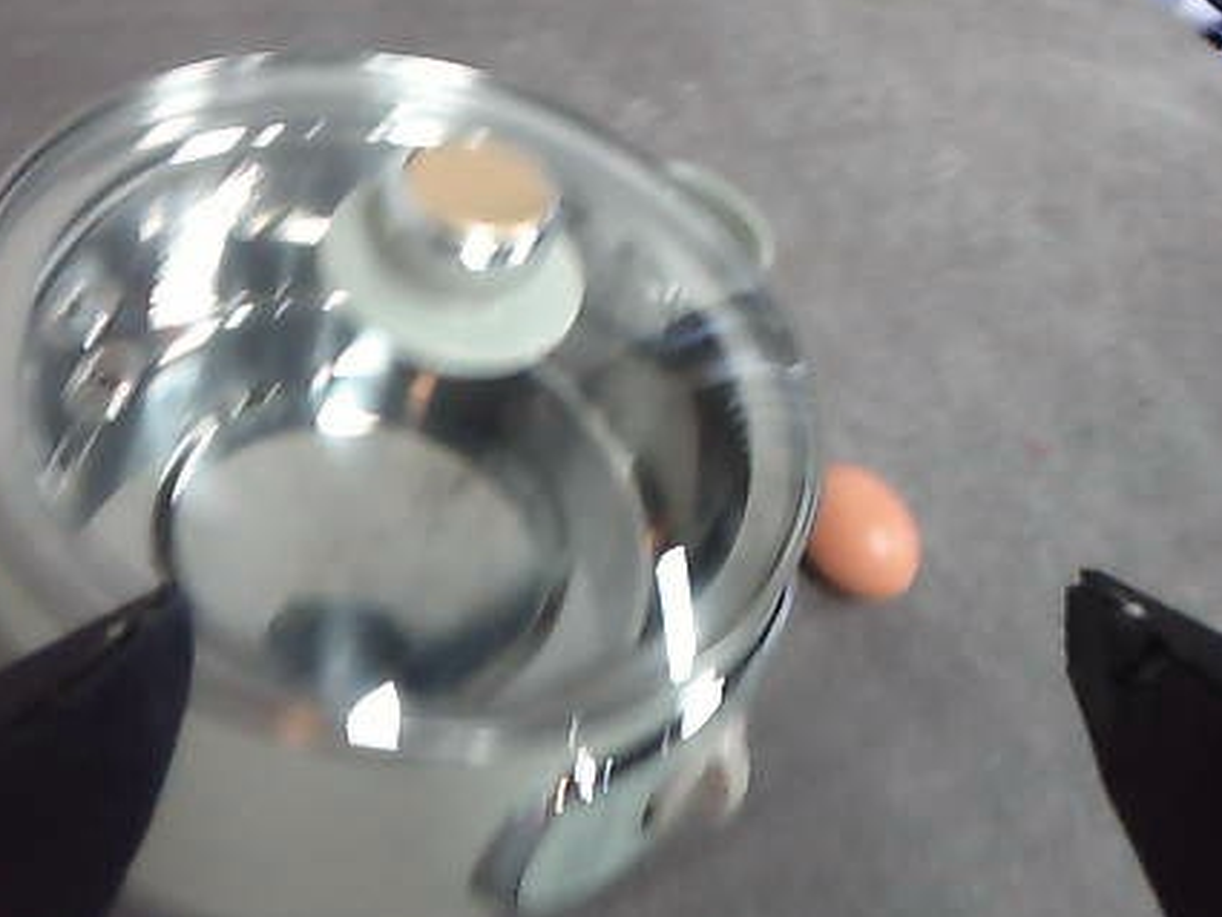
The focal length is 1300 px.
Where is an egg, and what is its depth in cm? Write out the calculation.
Position in the image: (869, 541)
Edges: (853, 593), (883, 482)
Size in pixels = sqrt((883 - 853)^2 + (593 - 482)^2) = 115 px
True size ≈ 4.6 cm
Distance from the camera = focal length * true size / size in pixels = 1300 * 4.6 / 115 = 52.0 cm
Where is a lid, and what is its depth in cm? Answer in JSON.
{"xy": [567, 478], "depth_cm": 47.8}
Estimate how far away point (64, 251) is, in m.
0.349
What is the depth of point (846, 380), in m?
0.618
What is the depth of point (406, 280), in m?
0.330
